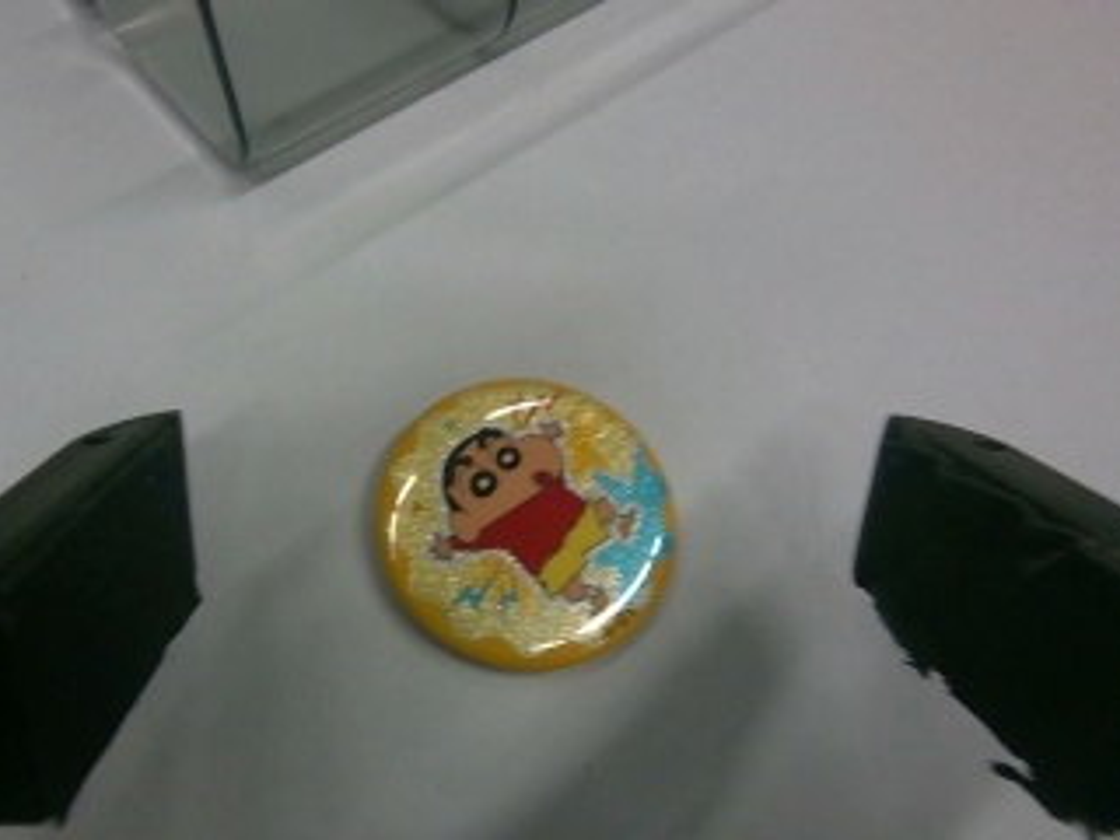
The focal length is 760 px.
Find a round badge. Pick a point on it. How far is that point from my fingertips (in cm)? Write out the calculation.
Where the fingertips would meet: at (522, 433), depth ≈ 11.2 cm
Round badge: at (523, 498), depth ≈ 11.6 cm
Ahead = object depth − fingertip depth = 11.6 − 11.2 = 0.4 cm
Right of the fingertips ≈ 0.1 cm
Down from the fingertips ≈ 1.0 cm
Straight-line distance = √(ahead² + right² + down²) = √(0.4² + 0.1² + 1.0²) = 1.1 cm
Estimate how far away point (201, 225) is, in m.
0.143
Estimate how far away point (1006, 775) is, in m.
0.106
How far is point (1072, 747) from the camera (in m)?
0.063
